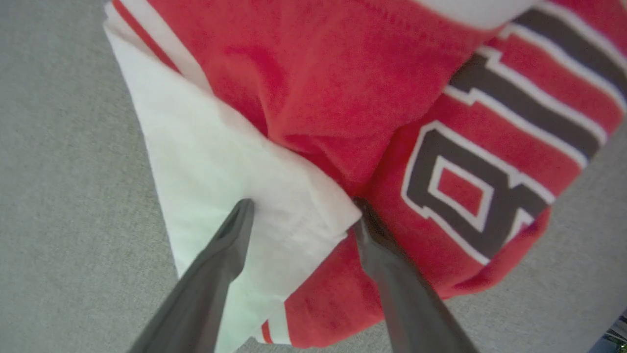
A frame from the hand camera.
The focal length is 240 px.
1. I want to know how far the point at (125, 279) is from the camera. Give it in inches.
5.2 inches.
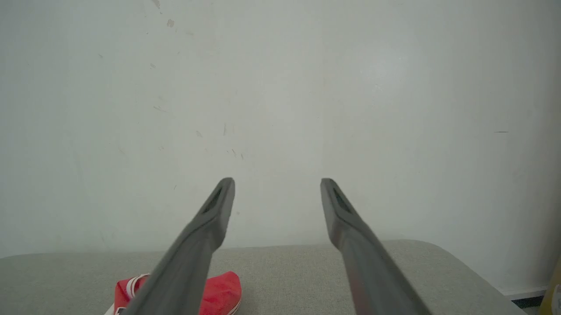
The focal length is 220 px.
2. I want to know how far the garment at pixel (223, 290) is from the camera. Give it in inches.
11.0 inches.
